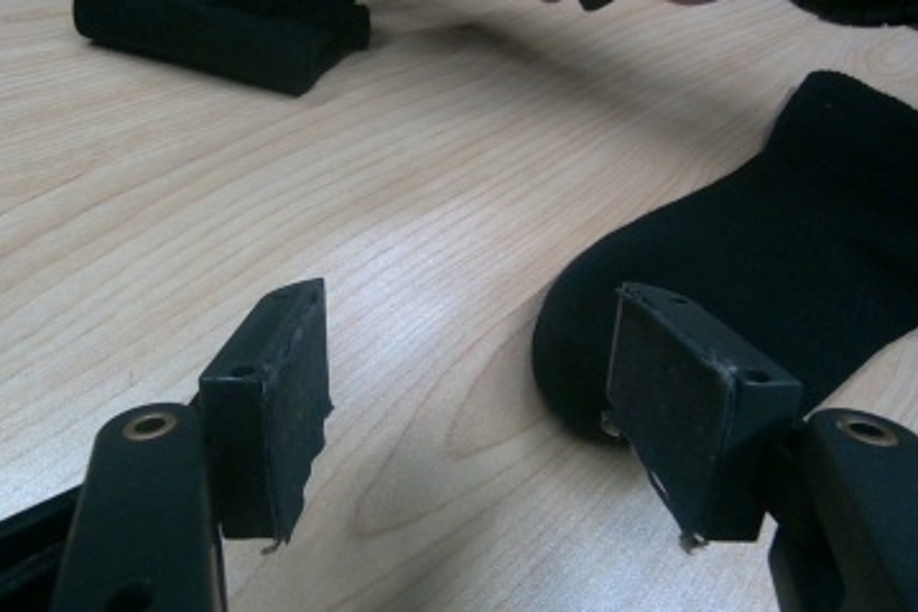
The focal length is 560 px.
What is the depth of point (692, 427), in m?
0.077
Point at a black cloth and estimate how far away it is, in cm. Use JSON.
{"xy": [804, 248], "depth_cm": 19.6}
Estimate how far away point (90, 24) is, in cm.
19.7
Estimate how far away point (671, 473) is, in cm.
8.2
